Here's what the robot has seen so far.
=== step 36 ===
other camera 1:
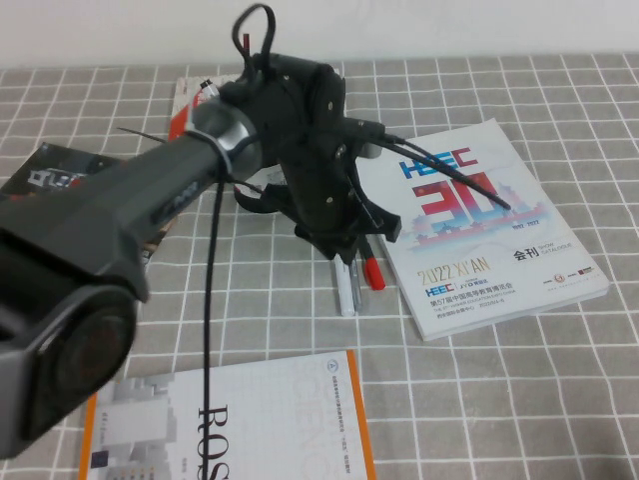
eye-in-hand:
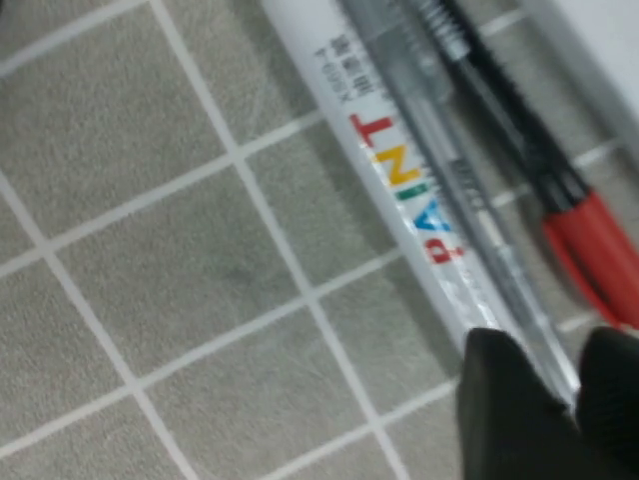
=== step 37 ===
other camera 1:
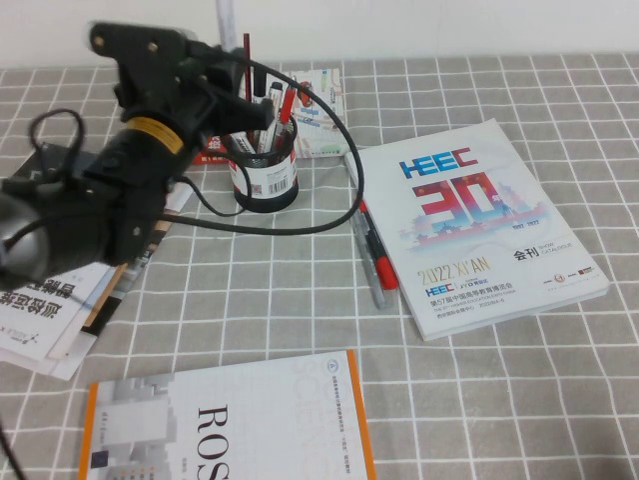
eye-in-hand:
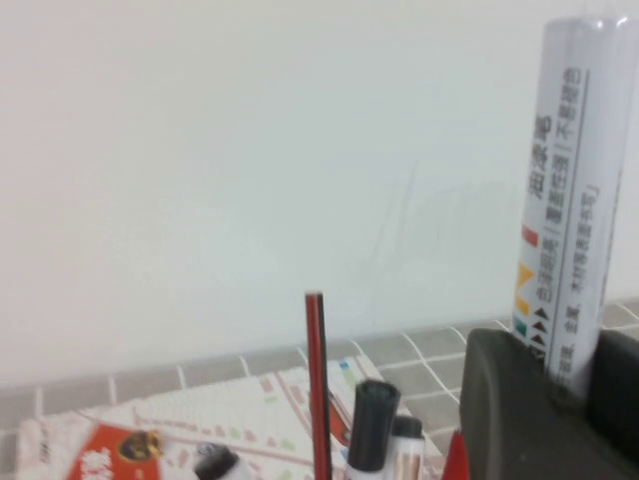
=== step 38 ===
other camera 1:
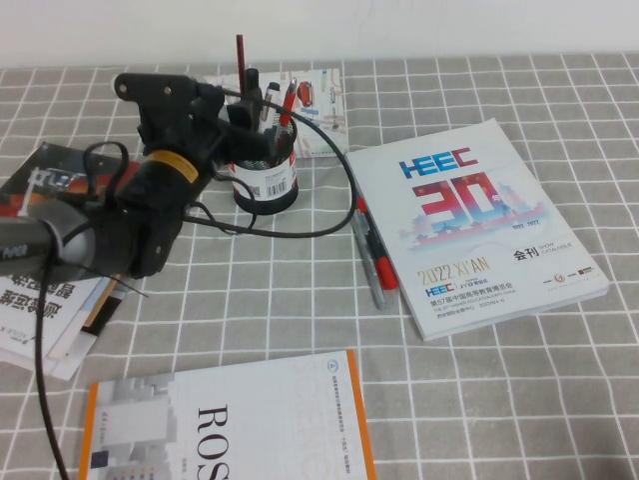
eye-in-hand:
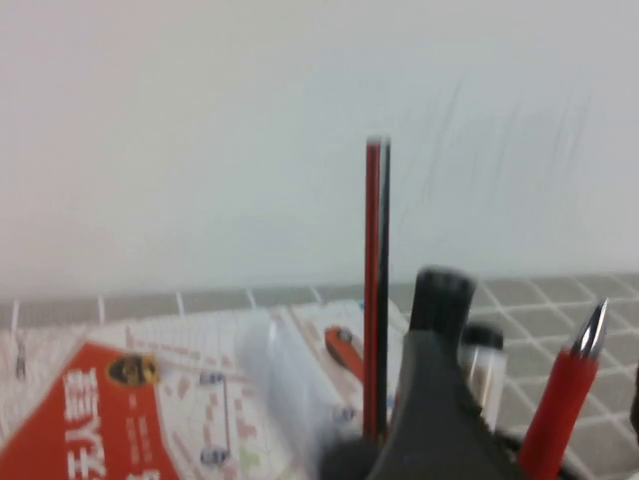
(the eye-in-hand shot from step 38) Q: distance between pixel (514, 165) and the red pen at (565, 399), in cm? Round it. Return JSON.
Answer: {"answer_cm": 30}
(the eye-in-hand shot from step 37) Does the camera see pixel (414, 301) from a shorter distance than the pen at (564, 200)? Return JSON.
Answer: {"answer": false}
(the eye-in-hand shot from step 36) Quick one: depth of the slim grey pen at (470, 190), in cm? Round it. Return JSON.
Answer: {"answer_cm": 14}
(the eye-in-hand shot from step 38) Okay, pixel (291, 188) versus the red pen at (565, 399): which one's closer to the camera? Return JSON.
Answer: {"answer": "red pen at (565, 399)"}
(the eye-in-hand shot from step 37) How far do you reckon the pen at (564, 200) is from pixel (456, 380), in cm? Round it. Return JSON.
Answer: {"answer_cm": 40}
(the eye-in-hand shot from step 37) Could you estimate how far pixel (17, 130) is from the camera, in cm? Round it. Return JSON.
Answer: {"answer_cm": 36}
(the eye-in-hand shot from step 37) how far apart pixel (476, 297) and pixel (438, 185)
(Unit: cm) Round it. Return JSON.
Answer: {"answer_cm": 12}
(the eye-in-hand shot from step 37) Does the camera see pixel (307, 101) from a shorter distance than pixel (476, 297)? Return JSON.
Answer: {"answer": true}
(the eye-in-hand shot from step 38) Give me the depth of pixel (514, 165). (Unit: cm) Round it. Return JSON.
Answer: {"answer_cm": 44}
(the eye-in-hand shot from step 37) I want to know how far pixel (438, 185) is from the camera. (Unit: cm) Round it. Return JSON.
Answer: {"answer_cm": 47}
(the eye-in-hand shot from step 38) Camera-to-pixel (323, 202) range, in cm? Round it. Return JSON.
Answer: {"answer_cm": 41}
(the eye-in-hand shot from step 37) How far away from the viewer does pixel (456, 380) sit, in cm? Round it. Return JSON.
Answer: {"answer_cm": 49}
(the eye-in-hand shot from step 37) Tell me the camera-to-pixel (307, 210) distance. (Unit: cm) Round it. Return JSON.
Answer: {"answer_cm": 44}
